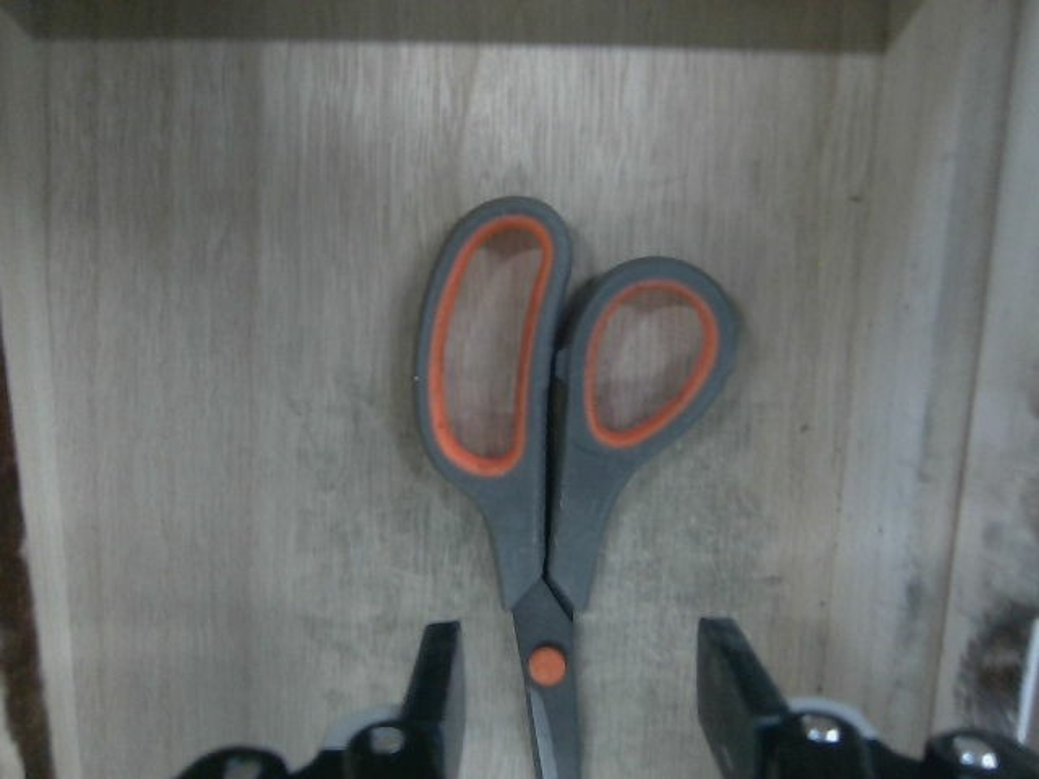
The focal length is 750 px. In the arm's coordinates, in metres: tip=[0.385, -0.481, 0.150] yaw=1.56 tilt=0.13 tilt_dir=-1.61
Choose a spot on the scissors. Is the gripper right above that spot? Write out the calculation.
Scissors: pixel (546, 494)
Going straight down, the gripper lands at: (588, 600)
Offset right in the picture ~ -0.010 m
Offset up in the picture ~ 0.028 m
Picture right, in the arm's axes = (cos(yaw), sin(yaw)) = (cos(1.56), sin(1.56)) = (0.011, 1.000)
Picture up, in the arm's axes = (-sin(yaw), cos(yaw)) = (-1.000, 0.011)
Move = offset right * picture right + offset up * picture up = -0.010 * (0.011, 1.000) + 0.028 * (-1.000, 0.011) = (-0.028, -0.010) m
Target = tip + move = (0.385, -0.481) + (-0.028, -0.010) = (0.357, -0.491) m
Distance to move = sqrt((-0.028)**2 + (-0.010)**2) = 0.030 m
Lined up (within 0.02 m)? 0.030 >= 0.02, so no
